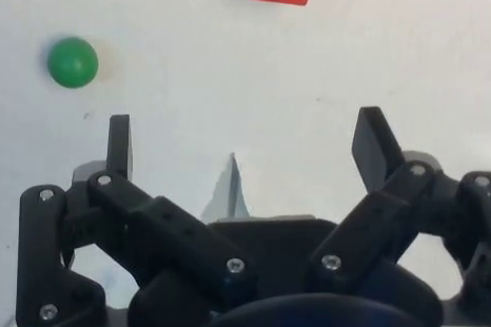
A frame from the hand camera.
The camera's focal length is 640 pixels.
**Question:** Is the green ball's pixel x-coordinate greater than half the image width?
**Answer:** no

**Question:** If you kept only the pixel columns with index above width / 2, would the green ball still be visible?
**Answer:** no

